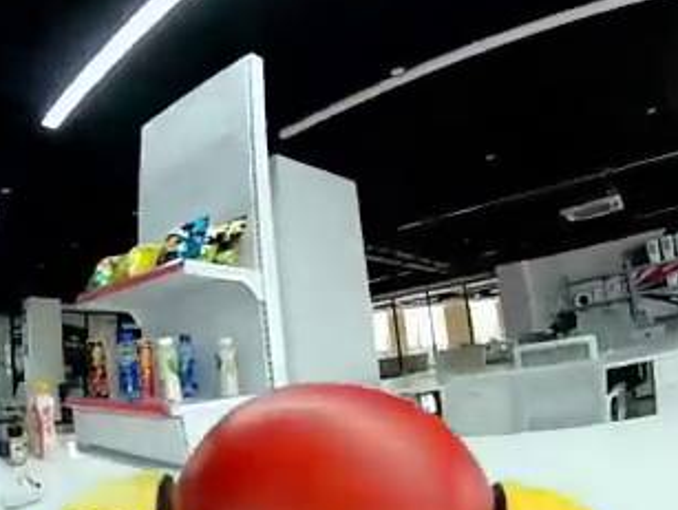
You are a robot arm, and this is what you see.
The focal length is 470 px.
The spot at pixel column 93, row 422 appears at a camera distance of 4.2 ft.
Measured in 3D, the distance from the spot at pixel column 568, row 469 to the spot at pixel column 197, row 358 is 3.7 ft.
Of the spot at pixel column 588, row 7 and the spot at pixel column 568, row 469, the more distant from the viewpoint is the spot at pixel column 588, row 7.
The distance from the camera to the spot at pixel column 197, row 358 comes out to 4.7 ft.
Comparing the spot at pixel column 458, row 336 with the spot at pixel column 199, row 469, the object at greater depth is the spot at pixel column 458, row 336.
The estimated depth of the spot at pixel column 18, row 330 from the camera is 20.7 ft.
